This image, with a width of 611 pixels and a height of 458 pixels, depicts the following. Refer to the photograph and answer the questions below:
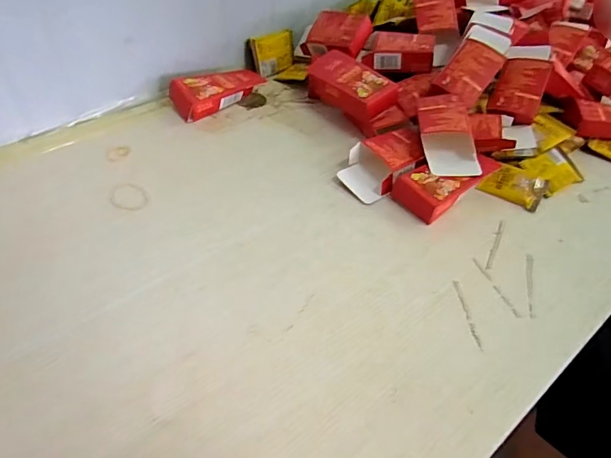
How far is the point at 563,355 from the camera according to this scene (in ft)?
1.558

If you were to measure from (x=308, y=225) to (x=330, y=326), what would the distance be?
15.2cm

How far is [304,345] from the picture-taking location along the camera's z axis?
0.459 metres

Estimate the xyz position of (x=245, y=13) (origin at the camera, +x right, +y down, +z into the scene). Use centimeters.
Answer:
(-10.4, -37.0, 76.5)

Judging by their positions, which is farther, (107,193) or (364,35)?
(364,35)

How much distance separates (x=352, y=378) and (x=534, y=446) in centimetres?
63.2

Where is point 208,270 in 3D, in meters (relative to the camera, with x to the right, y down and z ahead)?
(-0.114, 0.049, 0.525)

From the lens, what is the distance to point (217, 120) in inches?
28.55

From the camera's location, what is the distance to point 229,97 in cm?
75.5

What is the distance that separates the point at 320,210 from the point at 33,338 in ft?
1.170

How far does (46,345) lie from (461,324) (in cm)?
43.3

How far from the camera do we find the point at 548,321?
504mm

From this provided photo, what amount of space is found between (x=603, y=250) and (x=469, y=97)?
0.287m

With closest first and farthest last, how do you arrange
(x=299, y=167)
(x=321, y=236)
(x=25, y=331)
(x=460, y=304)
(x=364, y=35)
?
1. (x=25, y=331)
2. (x=460, y=304)
3. (x=321, y=236)
4. (x=299, y=167)
5. (x=364, y=35)

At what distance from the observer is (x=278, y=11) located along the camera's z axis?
0.814m

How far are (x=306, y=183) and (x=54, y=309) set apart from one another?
34.8cm

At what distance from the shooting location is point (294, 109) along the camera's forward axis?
0.759 m

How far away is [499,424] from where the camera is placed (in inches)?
16.40

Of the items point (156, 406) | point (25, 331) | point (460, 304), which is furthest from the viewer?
point (460, 304)

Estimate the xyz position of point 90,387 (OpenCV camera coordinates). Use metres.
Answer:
(-0.200, 0.148, 0.415)

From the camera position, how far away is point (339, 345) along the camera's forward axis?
0.463 meters

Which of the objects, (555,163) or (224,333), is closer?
(224,333)

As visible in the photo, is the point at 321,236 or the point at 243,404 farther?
the point at 321,236
